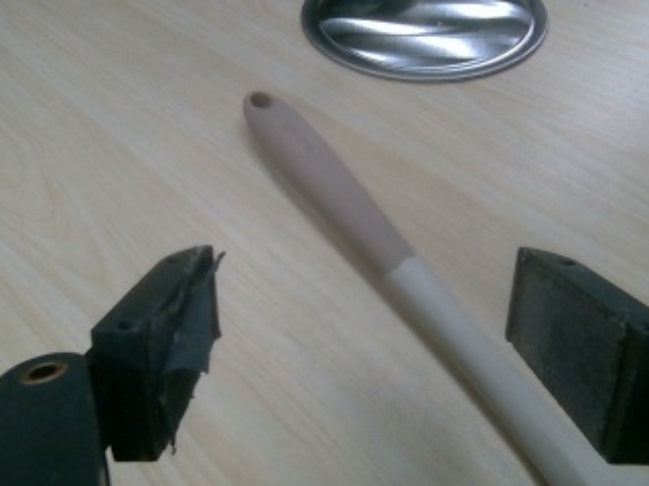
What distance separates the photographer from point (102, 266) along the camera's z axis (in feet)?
0.572

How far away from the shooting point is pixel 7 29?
286mm

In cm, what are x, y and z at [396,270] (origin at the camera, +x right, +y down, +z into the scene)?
(2.6, 1.0, 16.2)

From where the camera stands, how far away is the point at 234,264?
0.172 meters

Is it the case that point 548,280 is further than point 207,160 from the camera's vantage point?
No

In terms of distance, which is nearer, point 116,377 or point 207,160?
point 116,377

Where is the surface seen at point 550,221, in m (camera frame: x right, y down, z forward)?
(0.091, -0.009, 0.177)

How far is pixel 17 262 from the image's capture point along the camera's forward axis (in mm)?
177

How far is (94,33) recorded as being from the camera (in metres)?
0.277

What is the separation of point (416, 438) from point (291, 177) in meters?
0.115

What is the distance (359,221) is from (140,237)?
90mm

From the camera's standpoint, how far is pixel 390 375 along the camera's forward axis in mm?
145

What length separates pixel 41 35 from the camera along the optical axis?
11.00 inches

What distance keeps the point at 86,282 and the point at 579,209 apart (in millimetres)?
199

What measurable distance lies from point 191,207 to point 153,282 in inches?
4.53

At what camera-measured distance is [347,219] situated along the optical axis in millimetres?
175

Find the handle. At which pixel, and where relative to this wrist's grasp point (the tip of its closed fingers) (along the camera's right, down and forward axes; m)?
(339, 193), offset (-0.002, -0.027, 0.070)

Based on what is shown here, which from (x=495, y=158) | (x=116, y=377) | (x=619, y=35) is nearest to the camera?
(x=116, y=377)
